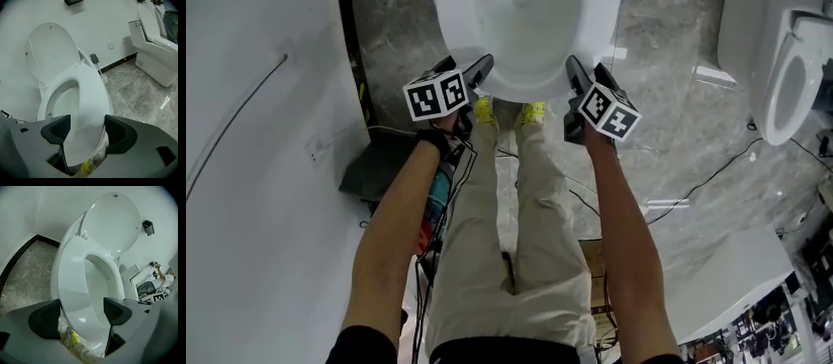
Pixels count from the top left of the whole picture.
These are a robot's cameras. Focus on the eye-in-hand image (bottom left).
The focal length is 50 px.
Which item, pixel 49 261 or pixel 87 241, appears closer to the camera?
pixel 87 241

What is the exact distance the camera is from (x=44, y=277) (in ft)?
1.28

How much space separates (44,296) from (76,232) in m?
0.52

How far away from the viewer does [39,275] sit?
0.36 meters

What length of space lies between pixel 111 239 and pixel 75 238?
22.5 centimetres

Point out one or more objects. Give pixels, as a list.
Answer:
- seat [73, 290]
- lid [111, 221]

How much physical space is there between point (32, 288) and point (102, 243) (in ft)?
2.04

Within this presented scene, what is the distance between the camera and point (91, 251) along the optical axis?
0.23 metres

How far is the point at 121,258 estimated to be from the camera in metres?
0.86

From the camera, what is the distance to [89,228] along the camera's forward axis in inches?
8.55

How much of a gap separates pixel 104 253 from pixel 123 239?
0.18m

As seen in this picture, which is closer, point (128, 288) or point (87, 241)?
point (87, 241)

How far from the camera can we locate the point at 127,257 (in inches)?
32.71

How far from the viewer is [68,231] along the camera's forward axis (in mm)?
162

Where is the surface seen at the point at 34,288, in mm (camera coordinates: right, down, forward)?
(-447, 112, 296)

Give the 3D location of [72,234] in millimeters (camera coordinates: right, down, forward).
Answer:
(-67, -183, 194)

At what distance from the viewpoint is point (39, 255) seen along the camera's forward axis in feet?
1.35
